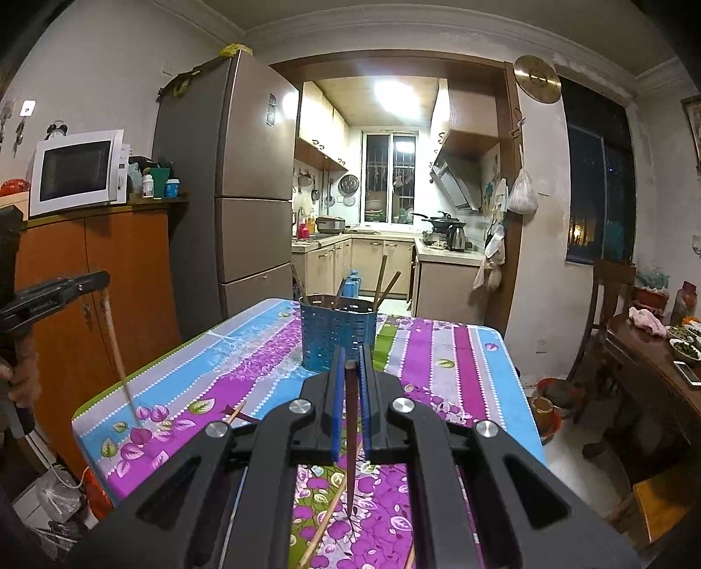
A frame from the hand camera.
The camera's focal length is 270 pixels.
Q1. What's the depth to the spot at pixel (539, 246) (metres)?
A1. Around 1.311 m.

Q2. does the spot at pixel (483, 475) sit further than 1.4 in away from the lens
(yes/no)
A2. Yes.

